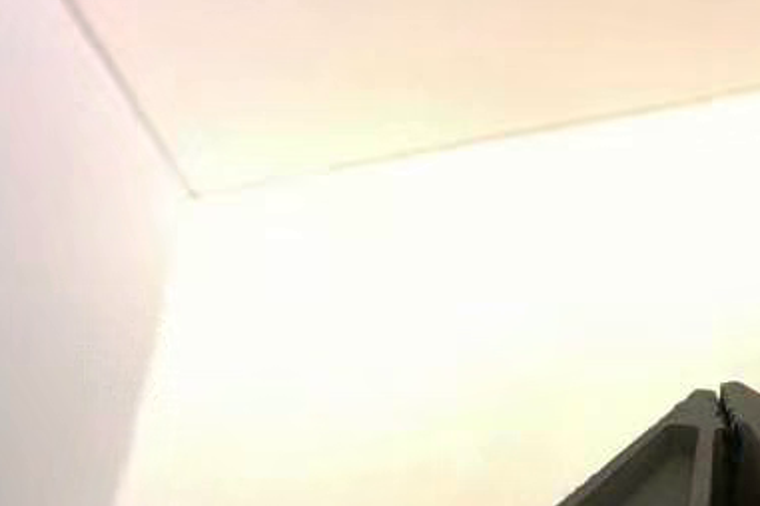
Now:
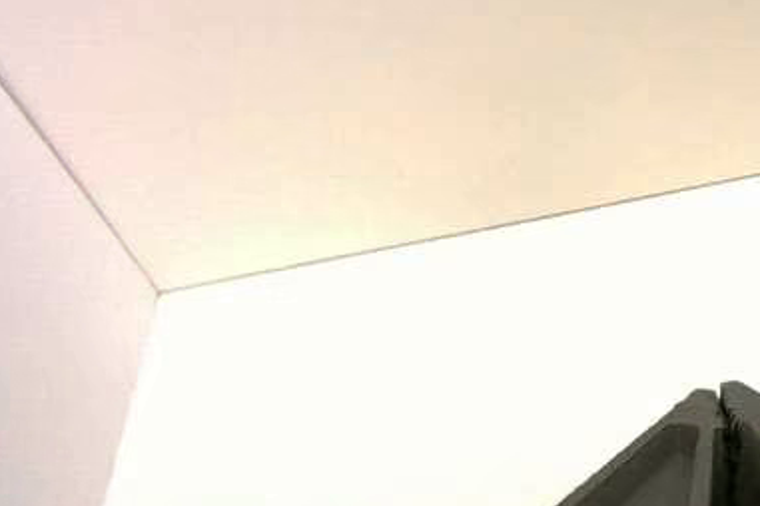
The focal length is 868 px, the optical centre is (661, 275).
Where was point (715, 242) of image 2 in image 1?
[714, 151]
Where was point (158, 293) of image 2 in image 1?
[191, 196]
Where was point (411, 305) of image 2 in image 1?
[427, 209]
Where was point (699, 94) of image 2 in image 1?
[699, 10]
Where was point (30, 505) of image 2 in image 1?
[78, 372]
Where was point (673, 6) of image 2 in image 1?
out of view
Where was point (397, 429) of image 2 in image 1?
[416, 316]
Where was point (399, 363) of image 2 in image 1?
[417, 259]
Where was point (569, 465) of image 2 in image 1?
[577, 345]
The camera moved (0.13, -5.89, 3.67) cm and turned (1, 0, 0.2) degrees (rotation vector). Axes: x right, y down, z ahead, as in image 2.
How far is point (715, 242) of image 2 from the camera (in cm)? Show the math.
In image 1: (714, 151)
Lens distortion: small
Without the rotation = (714, 151) rotated by (-1, 0, -0.2) degrees = (713, 166)
Shift in y = 166 - 242 = -76 px
Pixels from centre = 166 - 275 = -109 px
Depth = (focal length * move down - pixels from centre * move ahead) / shift = (868 * (-5.89) - (-109) * 3.67) / (-76) = (-5112.52 - (-400.03)) / (-76) = -4712.49 / (-76) = 62.0 cm
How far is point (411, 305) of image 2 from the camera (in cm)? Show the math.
In image 1: (427, 209)
Lens distortion: small
Without the rotation = (427, 209) rotated by (-1, 0, -0.2) degrees = (427, 225)
Shift in y = 225 - 305 = -80 px
Pixels from centre = 225 - 275 = -50 px
Depth = (focal length * move down - pixels from centre * move ahead) / shift = (868 * (-5.89) - (-50) * 3.67) / (-80) = (-5112.52 - (-183.5)) / (-80) = -4929.02 / (-80) = 61.6 cm
